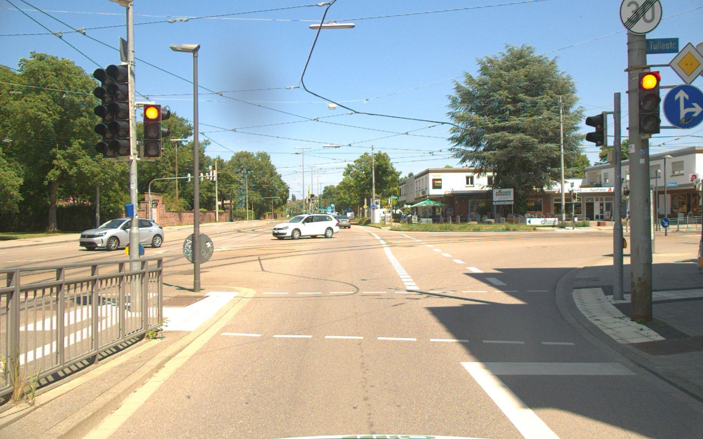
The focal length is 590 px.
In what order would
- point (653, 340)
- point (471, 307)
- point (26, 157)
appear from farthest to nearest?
point (26, 157) → point (471, 307) → point (653, 340)

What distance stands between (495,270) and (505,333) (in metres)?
8.33

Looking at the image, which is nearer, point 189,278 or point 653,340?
point 653,340

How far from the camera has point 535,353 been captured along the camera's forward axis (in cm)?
677

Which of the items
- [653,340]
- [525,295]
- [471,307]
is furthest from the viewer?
[525,295]

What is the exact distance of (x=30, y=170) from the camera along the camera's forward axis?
4649 centimetres

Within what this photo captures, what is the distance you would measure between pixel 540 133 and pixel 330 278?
5065 centimetres

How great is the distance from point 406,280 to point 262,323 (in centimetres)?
589

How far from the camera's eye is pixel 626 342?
7207 mm

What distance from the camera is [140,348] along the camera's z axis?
21.7 ft

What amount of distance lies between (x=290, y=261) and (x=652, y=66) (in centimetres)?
1313

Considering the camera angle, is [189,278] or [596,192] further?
[596,192]

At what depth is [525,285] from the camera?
12751 mm

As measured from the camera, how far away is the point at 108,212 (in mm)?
55917

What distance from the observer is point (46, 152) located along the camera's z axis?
47480 mm

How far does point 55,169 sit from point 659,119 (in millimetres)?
47807

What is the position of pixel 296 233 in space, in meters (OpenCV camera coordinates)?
(-3.68, 0.99, 35.76)

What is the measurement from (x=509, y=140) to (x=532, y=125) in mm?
2670

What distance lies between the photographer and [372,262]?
18901 mm

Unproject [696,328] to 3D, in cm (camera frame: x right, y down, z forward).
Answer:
(441, 139, 768)

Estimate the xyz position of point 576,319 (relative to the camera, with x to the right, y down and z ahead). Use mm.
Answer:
(3270, 1477, 8830)

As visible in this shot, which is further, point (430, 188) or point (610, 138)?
point (430, 188)

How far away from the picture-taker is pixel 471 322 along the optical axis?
862 cm
